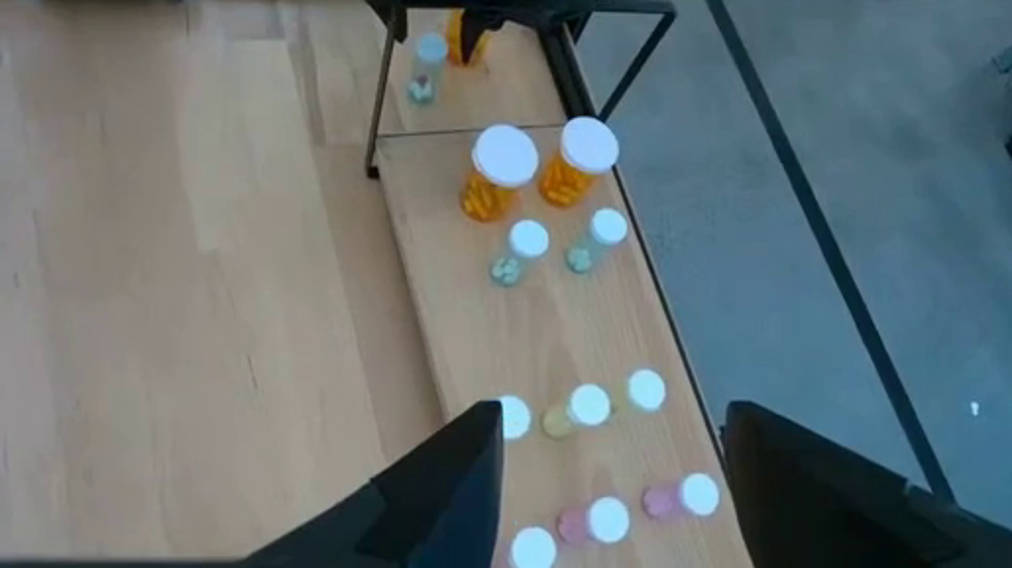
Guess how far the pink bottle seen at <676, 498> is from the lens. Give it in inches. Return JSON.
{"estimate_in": 17.3}
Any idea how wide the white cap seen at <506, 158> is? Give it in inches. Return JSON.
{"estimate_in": 1.8}
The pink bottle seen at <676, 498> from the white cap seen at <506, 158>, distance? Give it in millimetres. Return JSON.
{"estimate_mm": 264}
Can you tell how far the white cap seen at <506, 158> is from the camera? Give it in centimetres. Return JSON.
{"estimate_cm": 44.0}
